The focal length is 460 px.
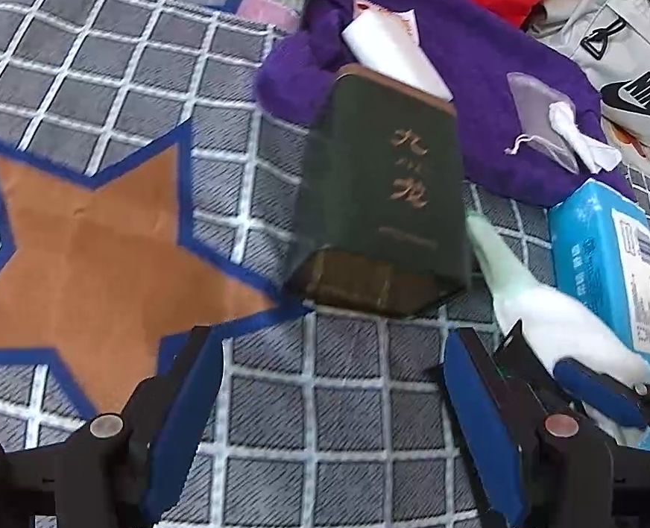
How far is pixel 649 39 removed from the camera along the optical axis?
1.290 feet

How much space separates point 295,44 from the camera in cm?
25.8

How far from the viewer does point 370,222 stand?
20.0 cm

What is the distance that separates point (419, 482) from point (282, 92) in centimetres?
23.9

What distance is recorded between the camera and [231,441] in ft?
0.64

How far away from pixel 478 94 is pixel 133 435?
39.7 centimetres

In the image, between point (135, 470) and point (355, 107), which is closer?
point (135, 470)

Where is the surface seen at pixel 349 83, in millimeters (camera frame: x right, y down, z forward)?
(13, -98, 235)

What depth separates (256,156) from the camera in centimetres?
25.7

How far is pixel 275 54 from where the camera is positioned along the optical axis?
256 mm

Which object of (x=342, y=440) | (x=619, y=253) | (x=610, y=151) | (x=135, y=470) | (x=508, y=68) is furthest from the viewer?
(x=508, y=68)

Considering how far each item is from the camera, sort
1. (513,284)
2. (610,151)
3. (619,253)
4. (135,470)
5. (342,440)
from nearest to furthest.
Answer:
(135,470)
(342,440)
(513,284)
(619,253)
(610,151)

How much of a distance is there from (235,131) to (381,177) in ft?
0.32

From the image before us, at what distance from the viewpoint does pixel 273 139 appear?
0.887ft

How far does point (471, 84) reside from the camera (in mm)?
383

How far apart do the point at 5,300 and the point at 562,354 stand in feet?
0.92

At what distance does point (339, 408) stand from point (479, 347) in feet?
0.45

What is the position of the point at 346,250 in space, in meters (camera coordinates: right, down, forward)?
(0.009, -0.005, 0.192)

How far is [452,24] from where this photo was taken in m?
0.40

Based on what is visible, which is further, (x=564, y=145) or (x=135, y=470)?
(x=564, y=145)

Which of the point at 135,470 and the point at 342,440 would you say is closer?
the point at 135,470

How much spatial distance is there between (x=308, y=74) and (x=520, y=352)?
200 millimetres

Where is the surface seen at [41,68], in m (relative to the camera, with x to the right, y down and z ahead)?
(-0.176, -0.115, 0.223)
